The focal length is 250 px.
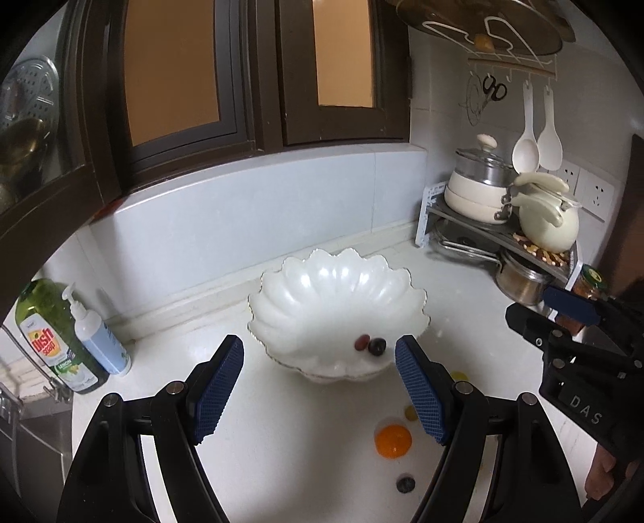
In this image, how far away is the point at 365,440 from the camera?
25.9cm

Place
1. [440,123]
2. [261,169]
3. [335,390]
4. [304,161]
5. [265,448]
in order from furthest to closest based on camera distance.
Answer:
[440,123] → [304,161] → [261,169] → [335,390] → [265,448]

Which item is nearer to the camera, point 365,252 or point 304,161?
point 304,161

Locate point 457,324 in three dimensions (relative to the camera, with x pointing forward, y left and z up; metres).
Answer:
(0.404, -0.258, -0.096)

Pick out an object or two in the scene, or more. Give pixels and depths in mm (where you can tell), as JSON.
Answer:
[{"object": "green bottle", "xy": [53, 337]}, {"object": "counter", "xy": [281, 441], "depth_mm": 262}, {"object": "reddish fruit", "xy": [362, 341], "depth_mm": 367}, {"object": "dark berry", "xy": [406, 483]}]

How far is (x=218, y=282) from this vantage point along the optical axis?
450 mm

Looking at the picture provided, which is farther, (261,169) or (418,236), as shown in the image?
(418,236)

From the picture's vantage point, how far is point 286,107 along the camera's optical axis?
394 millimetres

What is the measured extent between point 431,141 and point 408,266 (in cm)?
33.6

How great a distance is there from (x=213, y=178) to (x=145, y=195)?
122mm

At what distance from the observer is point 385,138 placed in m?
0.54

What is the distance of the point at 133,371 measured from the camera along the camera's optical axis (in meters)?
0.33

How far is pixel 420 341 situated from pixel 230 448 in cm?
33.8

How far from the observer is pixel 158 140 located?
37.1 centimetres

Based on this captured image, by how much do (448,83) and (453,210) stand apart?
0.35 m

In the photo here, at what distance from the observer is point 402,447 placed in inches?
8.78

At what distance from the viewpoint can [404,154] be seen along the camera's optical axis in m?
0.51

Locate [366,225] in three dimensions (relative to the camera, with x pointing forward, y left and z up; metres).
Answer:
(0.571, -0.113, 0.111)
